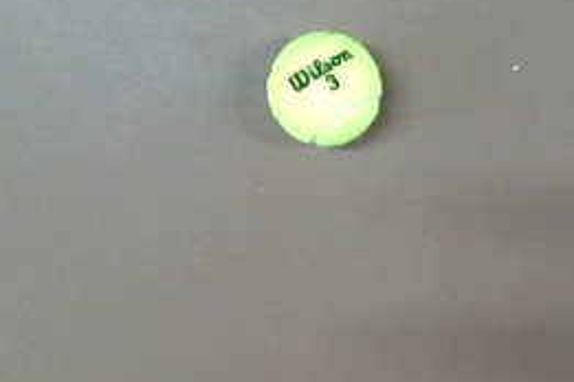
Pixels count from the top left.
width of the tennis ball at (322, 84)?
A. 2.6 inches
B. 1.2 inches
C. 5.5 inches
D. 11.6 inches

A

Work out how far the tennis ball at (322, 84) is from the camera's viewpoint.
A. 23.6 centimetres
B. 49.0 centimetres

B

